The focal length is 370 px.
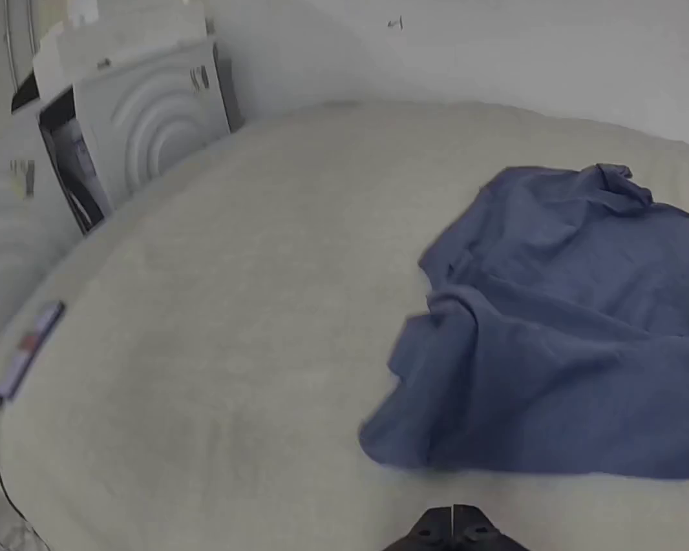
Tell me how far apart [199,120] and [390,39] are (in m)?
0.640

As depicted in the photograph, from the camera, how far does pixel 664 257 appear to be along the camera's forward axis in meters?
0.272

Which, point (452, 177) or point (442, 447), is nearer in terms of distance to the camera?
point (442, 447)

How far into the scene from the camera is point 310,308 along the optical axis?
0.318 m

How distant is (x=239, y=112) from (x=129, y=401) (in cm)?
134.5

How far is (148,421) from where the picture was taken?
261 millimetres

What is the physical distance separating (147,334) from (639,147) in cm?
91.7

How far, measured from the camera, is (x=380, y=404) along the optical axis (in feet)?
0.728

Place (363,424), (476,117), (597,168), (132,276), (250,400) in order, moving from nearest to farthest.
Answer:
(363,424)
(250,400)
(597,168)
(132,276)
(476,117)

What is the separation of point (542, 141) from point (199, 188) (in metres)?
0.636

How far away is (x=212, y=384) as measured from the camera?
0.275 m

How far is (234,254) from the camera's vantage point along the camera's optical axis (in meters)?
0.427

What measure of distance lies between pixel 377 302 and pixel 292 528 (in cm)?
18.5

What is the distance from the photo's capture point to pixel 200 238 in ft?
1.595

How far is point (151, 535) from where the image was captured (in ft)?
0.606

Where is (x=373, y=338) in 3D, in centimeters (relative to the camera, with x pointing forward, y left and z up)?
(27.3, -2.1, -4.7)

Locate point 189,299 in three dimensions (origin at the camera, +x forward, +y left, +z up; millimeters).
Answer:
(377, 166, -18)

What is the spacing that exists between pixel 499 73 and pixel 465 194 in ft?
2.532

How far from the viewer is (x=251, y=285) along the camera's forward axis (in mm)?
367

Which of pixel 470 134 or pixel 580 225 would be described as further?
pixel 470 134

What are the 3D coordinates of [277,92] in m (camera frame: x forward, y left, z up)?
(1.272, 0.274, 0.669)

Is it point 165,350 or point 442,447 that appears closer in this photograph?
point 442,447

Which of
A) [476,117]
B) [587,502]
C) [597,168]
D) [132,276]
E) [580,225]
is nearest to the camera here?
[587,502]
